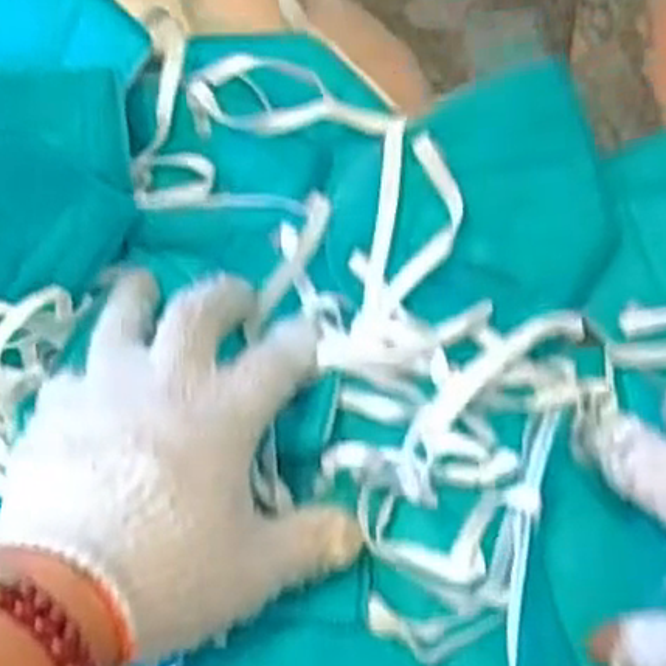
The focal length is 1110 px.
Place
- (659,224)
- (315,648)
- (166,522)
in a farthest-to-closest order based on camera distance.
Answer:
(659,224) → (315,648) → (166,522)

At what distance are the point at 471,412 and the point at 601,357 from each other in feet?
0.221

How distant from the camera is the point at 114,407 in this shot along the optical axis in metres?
0.392

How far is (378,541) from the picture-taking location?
43.3 centimetres

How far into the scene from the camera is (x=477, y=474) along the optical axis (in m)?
0.438

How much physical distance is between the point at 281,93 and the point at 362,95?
3.4cm

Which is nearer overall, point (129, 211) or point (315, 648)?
point (315, 648)

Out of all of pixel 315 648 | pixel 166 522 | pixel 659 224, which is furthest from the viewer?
pixel 659 224

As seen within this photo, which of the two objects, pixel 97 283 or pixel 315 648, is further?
pixel 97 283

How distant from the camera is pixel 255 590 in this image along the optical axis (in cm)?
38.8

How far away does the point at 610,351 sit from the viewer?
1.550 feet

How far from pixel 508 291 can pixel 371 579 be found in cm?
12.9

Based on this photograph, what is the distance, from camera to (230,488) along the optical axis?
0.389 m

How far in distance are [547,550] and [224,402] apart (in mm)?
139

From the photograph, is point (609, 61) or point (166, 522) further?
point (609, 61)

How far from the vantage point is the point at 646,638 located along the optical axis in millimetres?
406

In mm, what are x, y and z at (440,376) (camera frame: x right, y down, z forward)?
(42, 17, 444)

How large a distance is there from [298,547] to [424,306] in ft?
0.364

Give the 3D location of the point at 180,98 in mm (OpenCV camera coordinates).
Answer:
(-65, -100, 473)

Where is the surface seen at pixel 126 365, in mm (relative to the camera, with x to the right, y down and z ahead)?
(-78, 12, 414)

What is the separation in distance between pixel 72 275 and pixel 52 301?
1.5 cm

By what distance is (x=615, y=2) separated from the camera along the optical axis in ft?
1.621

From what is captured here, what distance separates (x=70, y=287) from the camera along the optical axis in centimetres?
47.4
